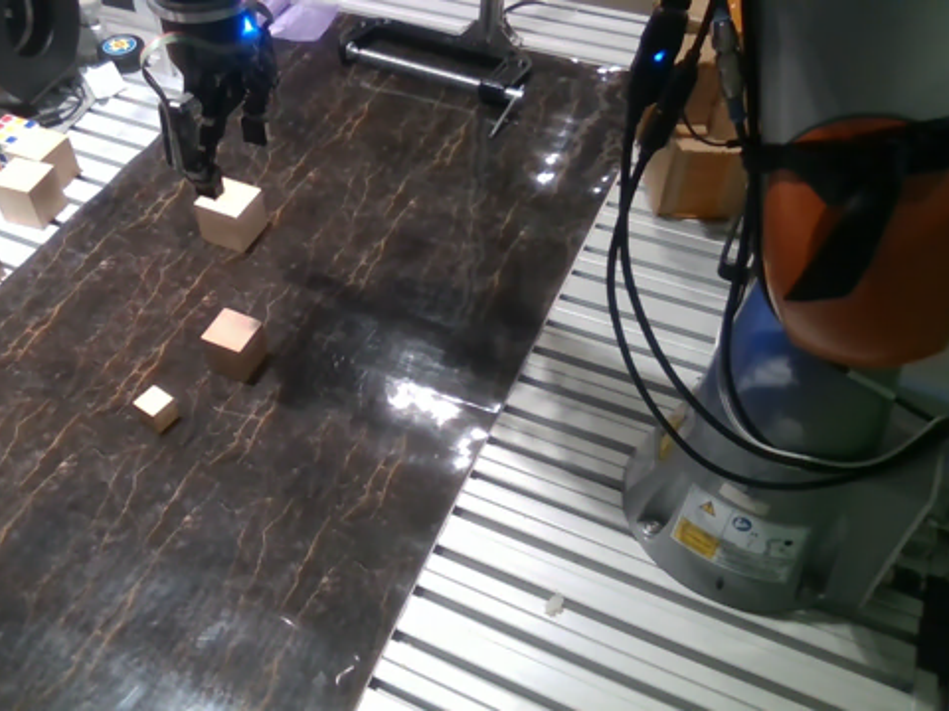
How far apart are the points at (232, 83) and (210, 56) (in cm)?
6.0
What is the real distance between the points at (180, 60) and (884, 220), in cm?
51.0
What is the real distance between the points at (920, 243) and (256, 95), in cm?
53.5
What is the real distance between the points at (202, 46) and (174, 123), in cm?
6.4
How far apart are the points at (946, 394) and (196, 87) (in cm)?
56.5
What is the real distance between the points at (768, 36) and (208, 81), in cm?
42.9
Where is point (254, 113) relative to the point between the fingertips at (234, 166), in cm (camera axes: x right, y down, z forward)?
1.9, -4.8, -0.3
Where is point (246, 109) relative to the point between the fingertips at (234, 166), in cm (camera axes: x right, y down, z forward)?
1.1, -5.2, -0.2
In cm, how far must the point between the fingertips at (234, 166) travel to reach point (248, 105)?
5.7
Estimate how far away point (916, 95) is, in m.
0.446
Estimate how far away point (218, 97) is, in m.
0.756
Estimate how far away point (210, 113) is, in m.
0.760
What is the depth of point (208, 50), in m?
0.710
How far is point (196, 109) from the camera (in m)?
0.764
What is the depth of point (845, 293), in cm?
48.9
